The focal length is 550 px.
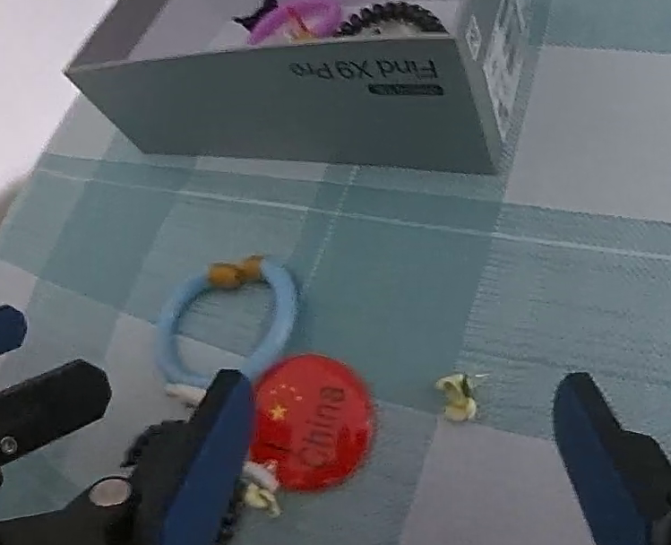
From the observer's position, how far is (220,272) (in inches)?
7.75

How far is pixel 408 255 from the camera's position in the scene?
17.9 cm

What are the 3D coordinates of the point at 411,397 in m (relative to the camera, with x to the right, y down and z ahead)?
(0.022, 0.037, 0.158)

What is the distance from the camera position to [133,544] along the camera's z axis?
0.070 m

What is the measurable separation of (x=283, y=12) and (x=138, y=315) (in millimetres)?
156

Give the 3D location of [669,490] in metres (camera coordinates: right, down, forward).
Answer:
(0.049, 0.034, 0.068)

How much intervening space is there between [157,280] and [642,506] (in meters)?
0.197

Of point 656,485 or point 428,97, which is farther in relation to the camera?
point 428,97

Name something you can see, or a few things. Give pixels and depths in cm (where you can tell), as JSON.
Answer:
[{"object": "red China badge", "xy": [317, 421], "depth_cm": 16.0}, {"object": "black bead bracelet", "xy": [393, 18]}, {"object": "pink bracelet", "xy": [304, 13]}, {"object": "light blue ring bracelet", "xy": [286, 309]}, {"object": "open grey box", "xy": [304, 116], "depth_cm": 18.4}]

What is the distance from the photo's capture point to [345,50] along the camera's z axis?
14.5 centimetres

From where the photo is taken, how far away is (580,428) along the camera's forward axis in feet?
0.292

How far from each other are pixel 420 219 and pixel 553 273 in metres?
0.049

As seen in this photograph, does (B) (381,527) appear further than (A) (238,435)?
Yes

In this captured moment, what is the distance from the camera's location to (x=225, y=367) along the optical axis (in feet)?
0.619

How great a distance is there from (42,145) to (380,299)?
98.4 cm

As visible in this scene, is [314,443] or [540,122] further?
[540,122]

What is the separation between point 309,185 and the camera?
210 millimetres

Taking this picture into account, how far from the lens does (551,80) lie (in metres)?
0.185
